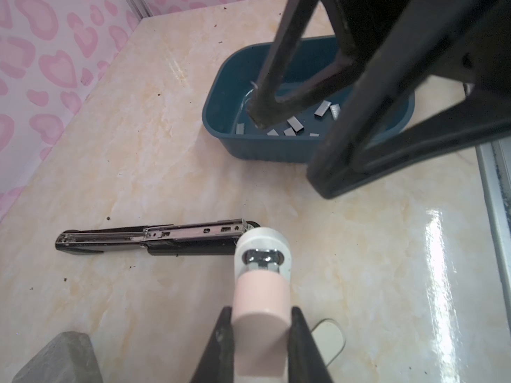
If detections are sorted by top-left-origin y in descending order, which comes first, the pink cylinder at (260, 311) or the block at (62, 371)? the block
In this photo, which way should my eyes move to go from the block at (62, 371) to the pink cylinder at (260, 311), right or left? right
If a horizontal line sweeps down the photo from its top edge, which would it touch first, the pink cylinder at (260, 311) or the block at (62, 371)? the pink cylinder
If a depth map placed the block at (62, 371) at the distance where the pink cylinder at (260, 311) really is, would the mapped distance for the block at (62, 371) be too high or too low? too low
Does nudging the block at (62, 371) toward the left edge of the picture mean closing in on the pink cylinder at (260, 311) sideways? no
